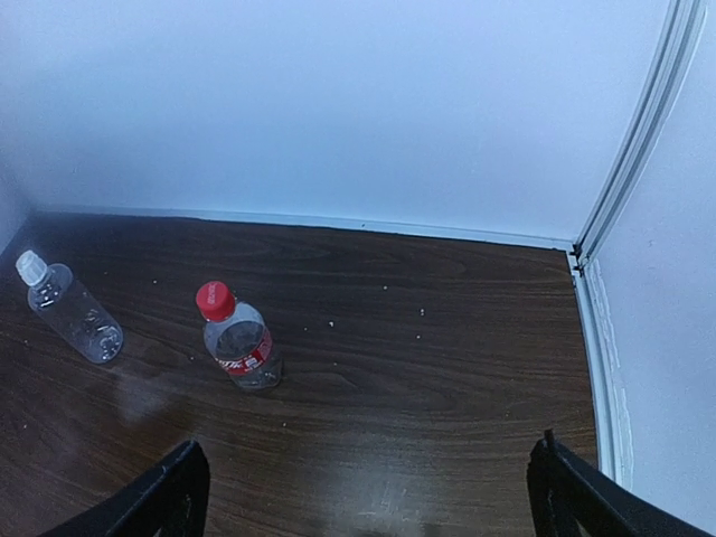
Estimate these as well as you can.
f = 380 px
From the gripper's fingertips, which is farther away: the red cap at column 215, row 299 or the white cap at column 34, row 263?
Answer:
The white cap.
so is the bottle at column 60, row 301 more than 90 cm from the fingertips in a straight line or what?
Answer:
No.
